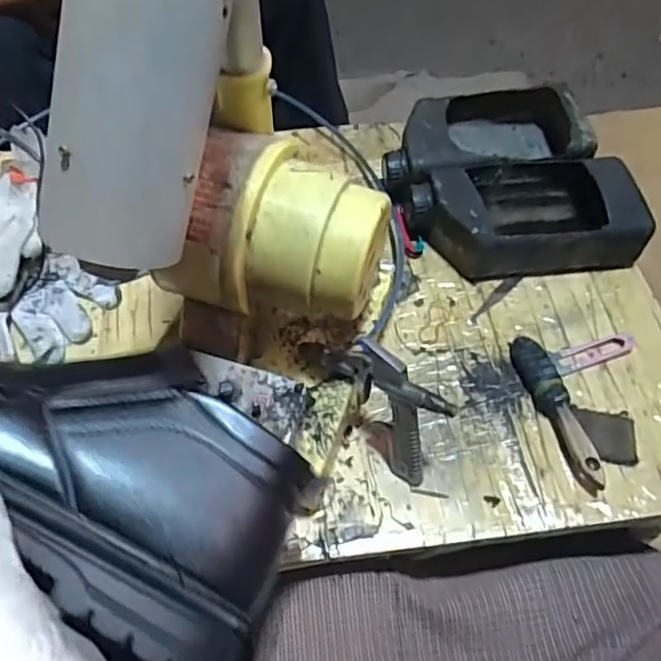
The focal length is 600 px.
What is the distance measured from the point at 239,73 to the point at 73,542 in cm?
28.2

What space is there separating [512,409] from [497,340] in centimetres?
7.4

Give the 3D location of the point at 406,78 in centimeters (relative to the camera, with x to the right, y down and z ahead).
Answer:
(20.3, -67.7, 162.0)

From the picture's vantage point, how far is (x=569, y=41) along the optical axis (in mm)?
1720

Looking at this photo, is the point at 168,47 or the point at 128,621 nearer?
the point at 168,47

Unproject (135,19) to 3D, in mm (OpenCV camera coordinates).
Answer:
(-73, -117, 228)

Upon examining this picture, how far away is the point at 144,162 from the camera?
0.25m

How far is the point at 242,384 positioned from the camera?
1.498 feet

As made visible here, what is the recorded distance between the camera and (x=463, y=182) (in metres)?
0.61

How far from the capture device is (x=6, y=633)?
0.792 ft

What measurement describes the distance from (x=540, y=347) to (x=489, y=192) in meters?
0.19

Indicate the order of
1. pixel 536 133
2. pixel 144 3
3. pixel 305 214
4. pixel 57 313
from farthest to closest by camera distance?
pixel 536 133, pixel 57 313, pixel 305 214, pixel 144 3

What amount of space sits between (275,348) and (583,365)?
0.949 ft

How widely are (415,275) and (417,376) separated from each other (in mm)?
122

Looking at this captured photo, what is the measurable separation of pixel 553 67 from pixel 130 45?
71.47 inches

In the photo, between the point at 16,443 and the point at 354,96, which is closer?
the point at 16,443

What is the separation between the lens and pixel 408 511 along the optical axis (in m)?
0.48

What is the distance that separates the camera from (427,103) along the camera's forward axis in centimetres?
67.2

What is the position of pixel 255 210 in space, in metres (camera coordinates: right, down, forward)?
(-0.047, -0.075, 0.378)

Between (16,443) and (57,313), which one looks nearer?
(16,443)

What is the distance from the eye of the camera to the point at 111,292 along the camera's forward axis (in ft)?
1.96

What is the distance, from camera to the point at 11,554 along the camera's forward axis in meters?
0.26

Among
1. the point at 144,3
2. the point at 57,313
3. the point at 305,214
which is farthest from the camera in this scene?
the point at 57,313
